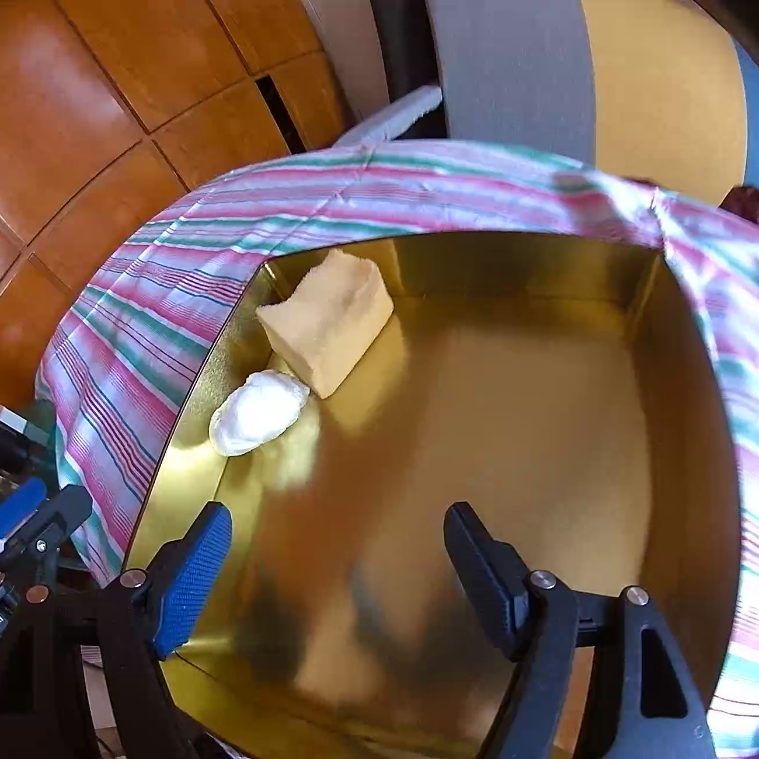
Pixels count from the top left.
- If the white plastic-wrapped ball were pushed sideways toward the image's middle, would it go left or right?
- right
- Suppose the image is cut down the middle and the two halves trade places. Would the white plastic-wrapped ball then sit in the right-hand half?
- yes
